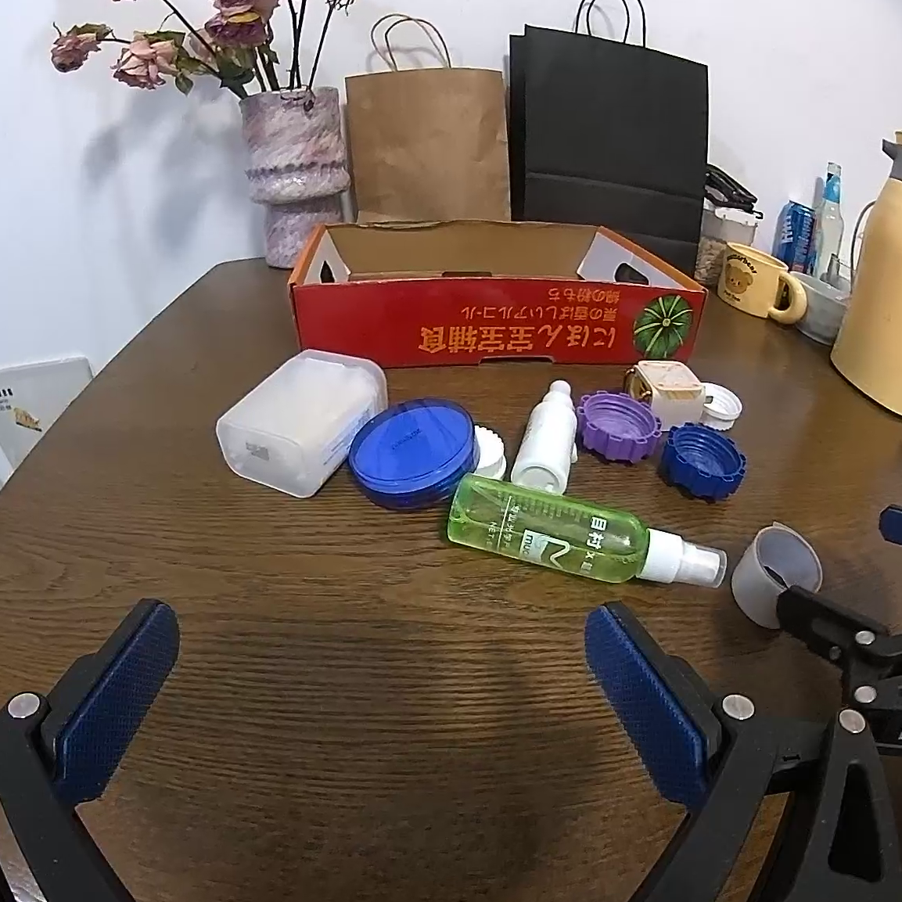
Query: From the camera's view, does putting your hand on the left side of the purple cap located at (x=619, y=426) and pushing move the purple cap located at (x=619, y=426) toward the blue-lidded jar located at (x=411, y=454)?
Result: No
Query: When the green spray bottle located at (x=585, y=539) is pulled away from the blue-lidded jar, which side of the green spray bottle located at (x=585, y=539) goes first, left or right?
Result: Right
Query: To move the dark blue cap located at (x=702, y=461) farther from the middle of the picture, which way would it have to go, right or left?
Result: Right
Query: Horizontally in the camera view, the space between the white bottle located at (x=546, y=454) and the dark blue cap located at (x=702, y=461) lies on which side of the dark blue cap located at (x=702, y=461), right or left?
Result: Left
